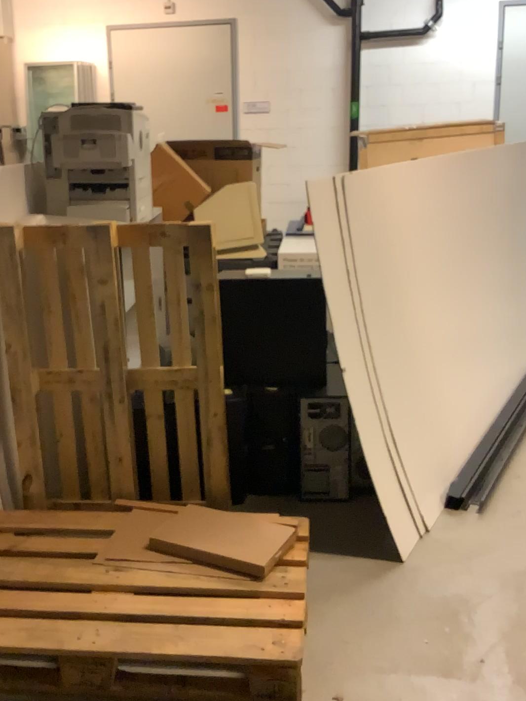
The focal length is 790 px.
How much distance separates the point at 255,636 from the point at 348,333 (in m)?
1.13

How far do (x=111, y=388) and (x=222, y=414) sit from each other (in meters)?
0.50

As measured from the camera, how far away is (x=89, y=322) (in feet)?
9.92

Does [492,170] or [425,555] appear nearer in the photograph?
[425,555]

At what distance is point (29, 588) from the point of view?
2475 millimetres

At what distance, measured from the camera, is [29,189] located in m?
3.36

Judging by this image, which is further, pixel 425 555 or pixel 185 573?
pixel 425 555

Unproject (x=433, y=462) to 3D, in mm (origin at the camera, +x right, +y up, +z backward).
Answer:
(718, -472, -3407)

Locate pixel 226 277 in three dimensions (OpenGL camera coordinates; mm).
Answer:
(-156, 306, -3317)

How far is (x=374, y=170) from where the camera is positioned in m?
3.22

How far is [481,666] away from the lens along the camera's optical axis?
235 centimetres

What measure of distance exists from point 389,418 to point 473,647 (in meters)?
0.93

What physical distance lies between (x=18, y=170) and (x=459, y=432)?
231cm

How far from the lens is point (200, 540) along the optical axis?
269 cm

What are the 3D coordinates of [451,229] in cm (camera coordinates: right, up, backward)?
(93, 60, -393)

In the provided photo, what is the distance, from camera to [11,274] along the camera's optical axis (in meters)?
2.95

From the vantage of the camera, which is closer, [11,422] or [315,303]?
[11,422]

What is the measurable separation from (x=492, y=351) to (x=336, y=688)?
2553 mm

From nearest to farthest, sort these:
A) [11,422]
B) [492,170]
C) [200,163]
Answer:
[11,422] → [492,170] → [200,163]

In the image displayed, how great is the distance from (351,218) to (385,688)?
161cm

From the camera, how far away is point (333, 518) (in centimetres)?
320

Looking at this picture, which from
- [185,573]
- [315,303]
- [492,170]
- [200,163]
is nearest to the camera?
[185,573]

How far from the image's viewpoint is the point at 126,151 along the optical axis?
3.39 metres
